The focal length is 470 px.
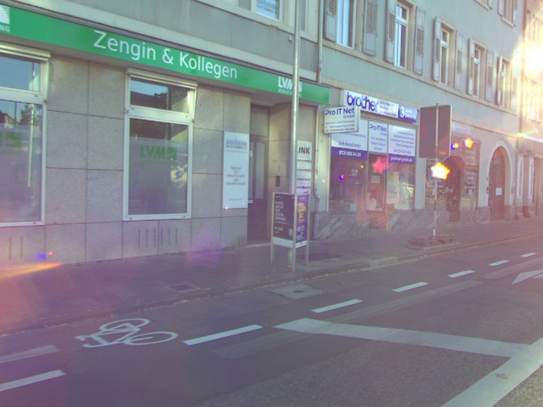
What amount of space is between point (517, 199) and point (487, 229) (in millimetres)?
7856

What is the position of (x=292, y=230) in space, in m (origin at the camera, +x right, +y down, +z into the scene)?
(0.35, 0.44, 8.03)

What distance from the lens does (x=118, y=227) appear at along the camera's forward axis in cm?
817

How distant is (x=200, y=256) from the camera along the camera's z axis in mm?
8716

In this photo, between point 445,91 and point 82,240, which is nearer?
point 82,240

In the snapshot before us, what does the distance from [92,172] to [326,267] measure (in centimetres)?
424

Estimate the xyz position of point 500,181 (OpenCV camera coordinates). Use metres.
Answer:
(10.29, -0.97, 21.47)

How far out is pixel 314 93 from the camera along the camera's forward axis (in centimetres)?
1104

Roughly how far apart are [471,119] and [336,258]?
39.0 feet

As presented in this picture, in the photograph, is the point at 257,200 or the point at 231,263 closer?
the point at 231,263

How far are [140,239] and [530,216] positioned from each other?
20545 mm

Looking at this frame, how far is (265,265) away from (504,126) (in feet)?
56.0

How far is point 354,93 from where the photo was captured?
41.7 feet

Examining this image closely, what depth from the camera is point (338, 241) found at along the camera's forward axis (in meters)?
11.7

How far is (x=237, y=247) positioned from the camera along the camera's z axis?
1004 centimetres

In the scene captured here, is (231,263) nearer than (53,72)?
No

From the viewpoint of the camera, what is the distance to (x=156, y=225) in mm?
8720

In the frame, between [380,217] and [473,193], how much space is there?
23.6 ft

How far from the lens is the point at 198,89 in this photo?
9.24 m

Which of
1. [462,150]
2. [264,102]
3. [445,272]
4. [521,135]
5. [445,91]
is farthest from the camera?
[521,135]

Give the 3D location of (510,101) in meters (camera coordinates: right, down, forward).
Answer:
(10.87, -4.48, 21.63)

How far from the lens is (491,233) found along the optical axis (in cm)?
1470

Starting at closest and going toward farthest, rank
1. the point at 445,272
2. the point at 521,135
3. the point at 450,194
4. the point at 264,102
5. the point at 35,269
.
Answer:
the point at 35,269
the point at 445,272
the point at 264,102
the point at 450,194
the point at 521,135
